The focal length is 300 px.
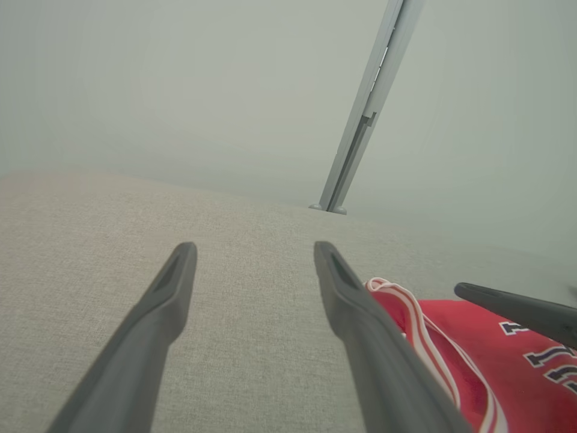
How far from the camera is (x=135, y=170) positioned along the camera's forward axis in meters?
0.698

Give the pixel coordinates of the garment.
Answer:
(506, 373)

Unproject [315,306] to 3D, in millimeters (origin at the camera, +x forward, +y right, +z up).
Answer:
(286, 24, -85)

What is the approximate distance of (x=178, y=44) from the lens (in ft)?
1.853

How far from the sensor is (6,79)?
542 mm

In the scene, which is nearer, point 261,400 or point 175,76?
point 261,400

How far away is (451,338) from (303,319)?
0.416 ft

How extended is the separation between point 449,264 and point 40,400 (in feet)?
1.504

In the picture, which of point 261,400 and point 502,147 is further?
point 502,147

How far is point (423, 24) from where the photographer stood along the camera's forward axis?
609 millimetres

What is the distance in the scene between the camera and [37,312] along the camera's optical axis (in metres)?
0.206

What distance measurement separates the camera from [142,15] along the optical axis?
526mm

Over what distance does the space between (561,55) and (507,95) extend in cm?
12.8

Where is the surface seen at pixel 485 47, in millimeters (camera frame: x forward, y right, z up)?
(643, 417, 358)

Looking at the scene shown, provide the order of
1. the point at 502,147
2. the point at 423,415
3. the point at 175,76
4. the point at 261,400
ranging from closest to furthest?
the point at 423,415 < the point at 261,400 < the point at 175,76 < the point at 502,147

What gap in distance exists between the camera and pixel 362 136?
28.65 inches

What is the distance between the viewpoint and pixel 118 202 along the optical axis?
0.365m

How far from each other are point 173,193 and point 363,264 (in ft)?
0.916
